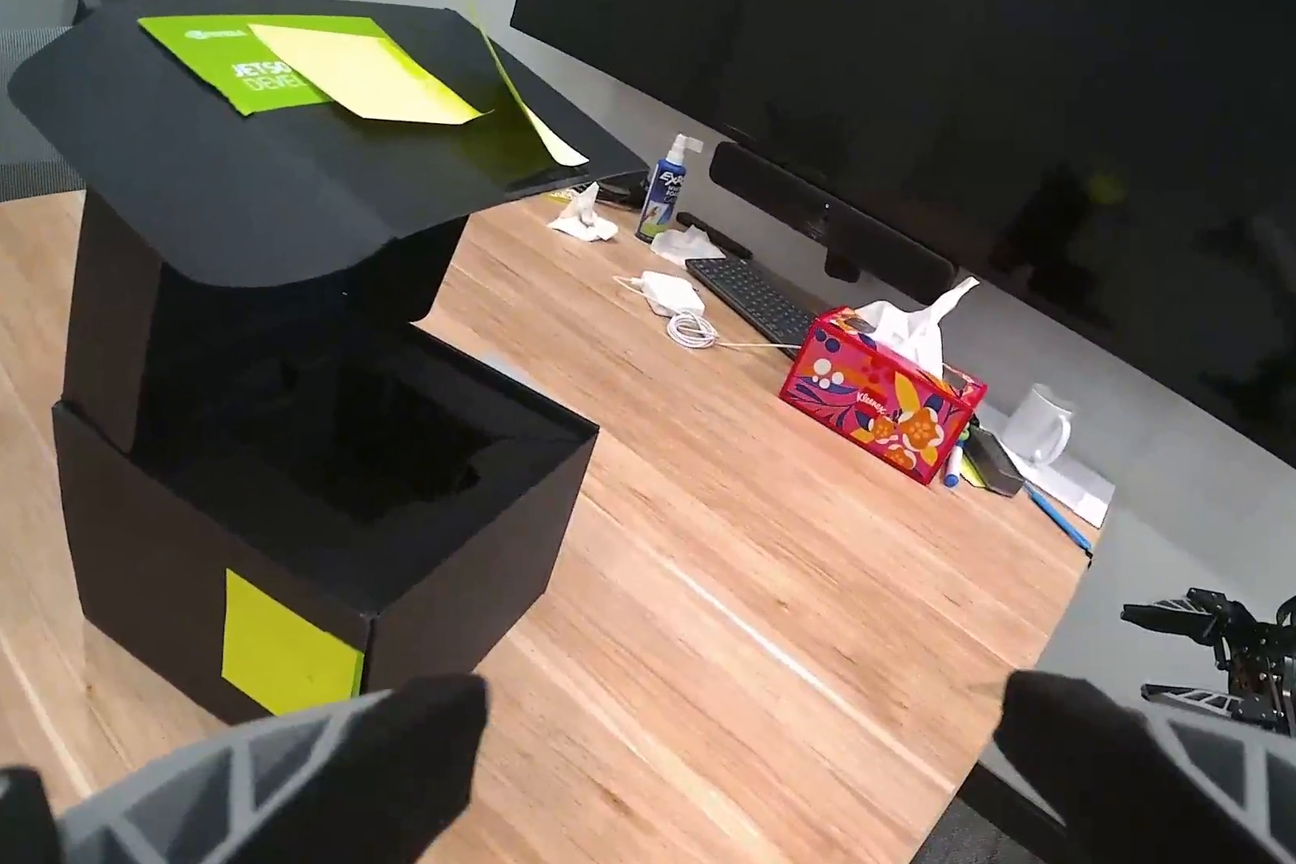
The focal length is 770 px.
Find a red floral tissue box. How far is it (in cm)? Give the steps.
Pixel: (848, 382)
Edges: (800, 349), (960, 436)
Span in pixels = √((960 − 800)² + (436 − 349)²) = 182 px
Physical span ≈ 22.7 cm
Depth = focal length × physical span ÷ span in pixels = 770 × 22.7 ÷ 182 = 96.0 cm
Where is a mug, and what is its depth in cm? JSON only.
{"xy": [1039, 432], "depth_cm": 115.0}
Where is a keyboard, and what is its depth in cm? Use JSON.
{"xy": [741, 283], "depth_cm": 130.1}
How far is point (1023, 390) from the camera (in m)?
1.291
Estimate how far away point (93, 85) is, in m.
0.218
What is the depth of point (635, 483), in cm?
74.4
